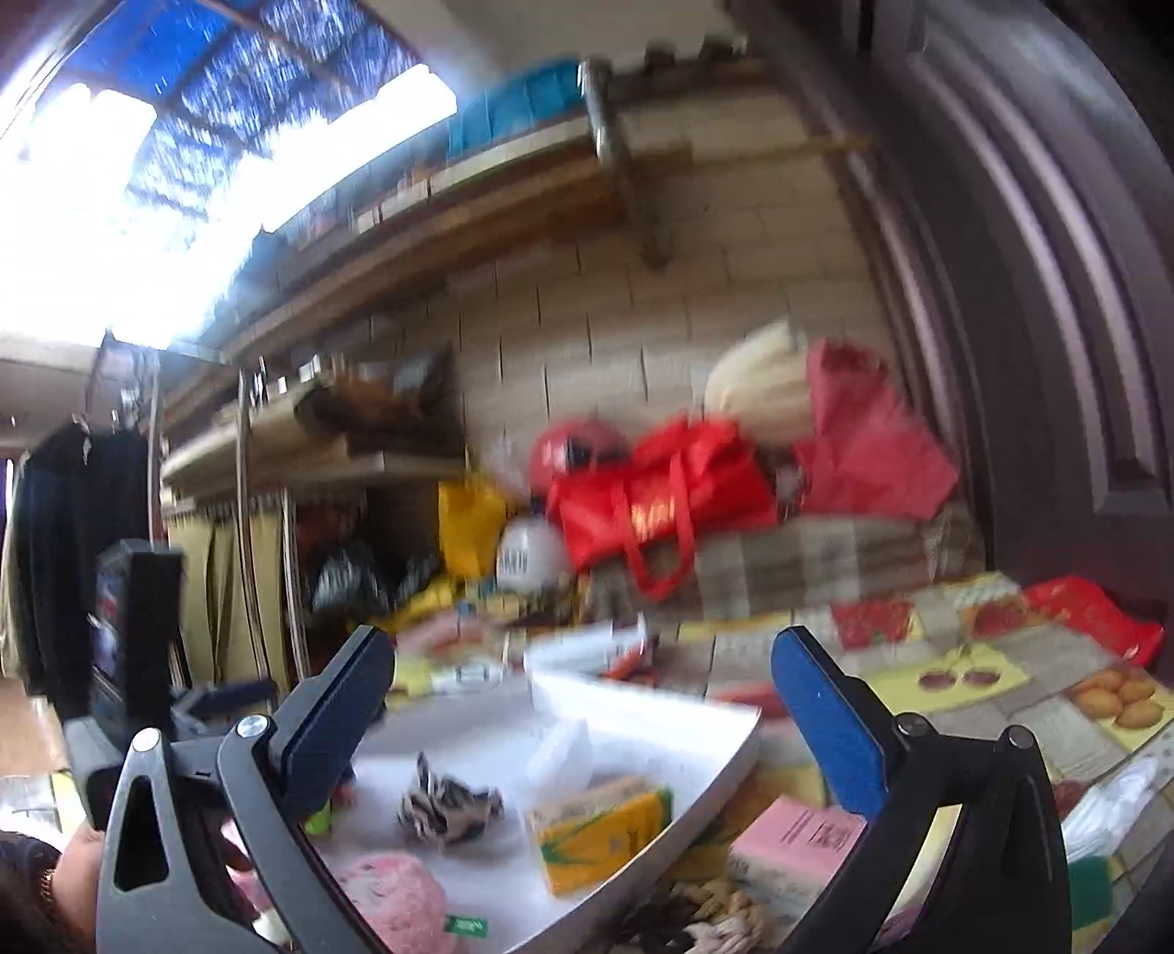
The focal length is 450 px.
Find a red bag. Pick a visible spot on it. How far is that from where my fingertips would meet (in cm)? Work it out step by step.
Where the fingertips would meet: at (585, 621), depth ≈ 12.9 cm
Red bag: at (690, 481), depth ≈ 73.8 cm
Forward = object depth − fingertip depth = 73.8 − 12.9 = 60.9 cm
Right of the fingertips ≈ 18.0 cm
Down from the fingertips ≈ -6.1 cm
Distance = √(forward² + right² + down²) = √(60.9² + 18.0² + (-6.1)²) = 63.8 cm
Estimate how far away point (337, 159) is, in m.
0.837
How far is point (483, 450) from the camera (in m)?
1.082
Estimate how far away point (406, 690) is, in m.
0.458
